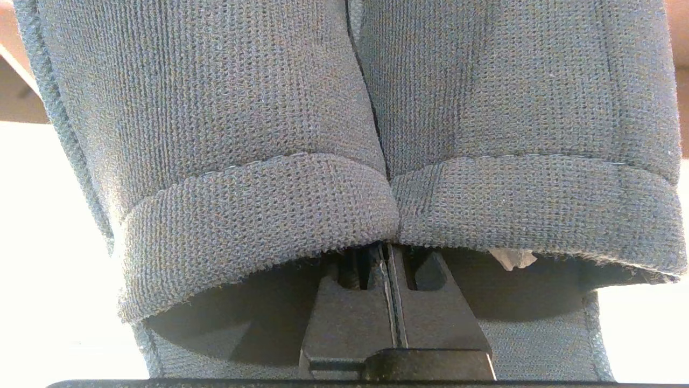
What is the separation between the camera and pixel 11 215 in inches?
31.87

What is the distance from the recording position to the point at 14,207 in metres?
0.814

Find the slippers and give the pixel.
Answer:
(344, 135)

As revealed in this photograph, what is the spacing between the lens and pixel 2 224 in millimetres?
803

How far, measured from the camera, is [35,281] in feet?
2.462

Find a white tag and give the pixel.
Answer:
(511, 258)
